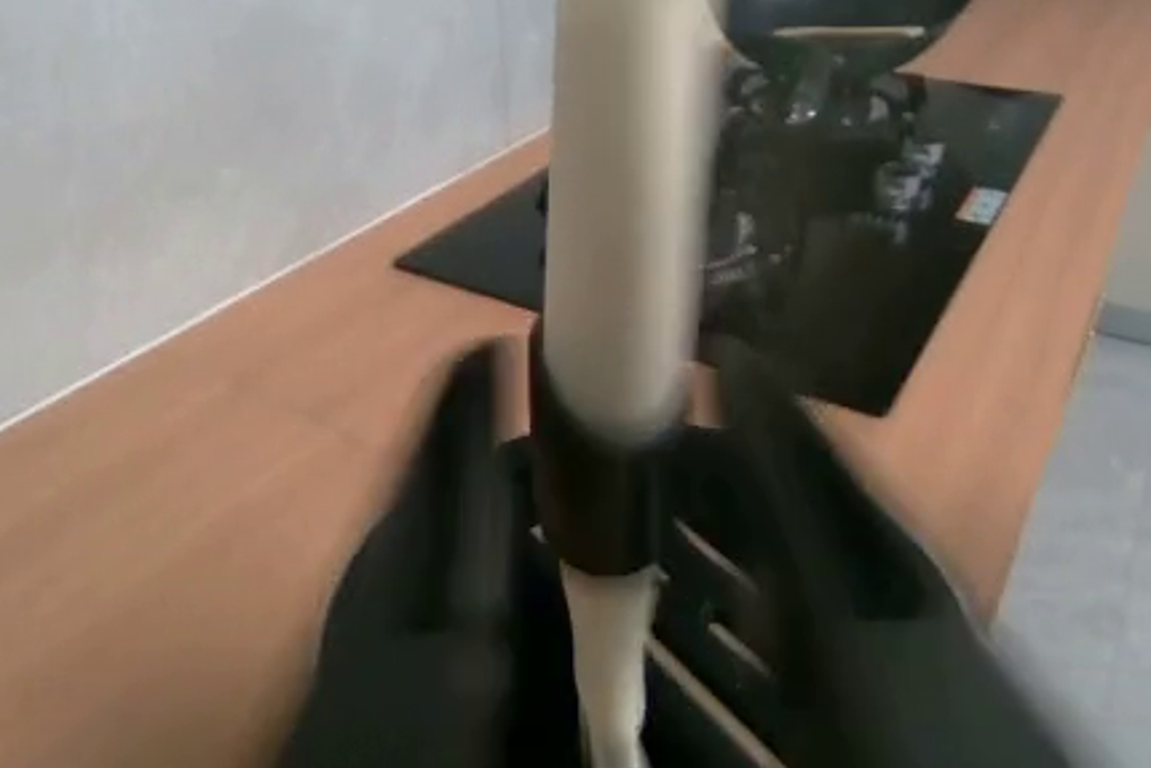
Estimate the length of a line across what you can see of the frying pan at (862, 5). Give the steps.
True size ≈ 24.4 cm
Endpoints: (729, 5), (967, 5)
Size in the image = 967 - 729 = 238 px
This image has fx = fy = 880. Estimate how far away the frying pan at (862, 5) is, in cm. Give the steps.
Distance from the camera = focal length · true size / size in the image = 880 · 24.4 / 238 = 90.2 cm
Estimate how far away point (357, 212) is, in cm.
79.7
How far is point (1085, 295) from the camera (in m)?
0.614
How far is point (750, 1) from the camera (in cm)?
97.5
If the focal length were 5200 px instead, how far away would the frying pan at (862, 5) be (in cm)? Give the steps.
Distance from the camera = focal length · true size / size in the image = 5200 · 24.4 / 238 = 533.1 cm
